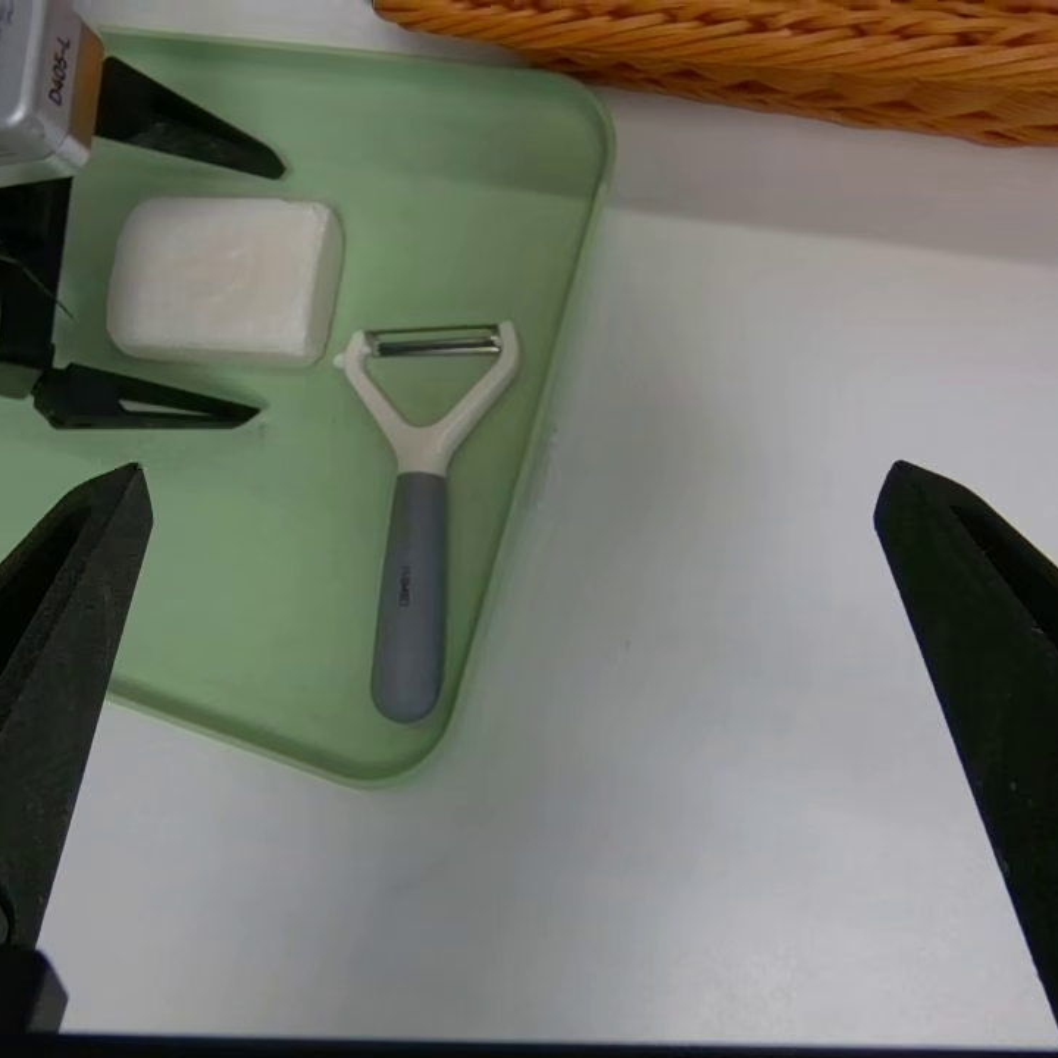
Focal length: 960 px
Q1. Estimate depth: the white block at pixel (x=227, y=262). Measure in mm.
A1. 354 mm.

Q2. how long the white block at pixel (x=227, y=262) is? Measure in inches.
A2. 3.5 in.

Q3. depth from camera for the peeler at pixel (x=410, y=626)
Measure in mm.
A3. 322 mm.

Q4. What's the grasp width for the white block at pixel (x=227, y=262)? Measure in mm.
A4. 63 mm.

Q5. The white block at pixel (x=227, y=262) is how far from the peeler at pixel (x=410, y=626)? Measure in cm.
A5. 15.2 cm.

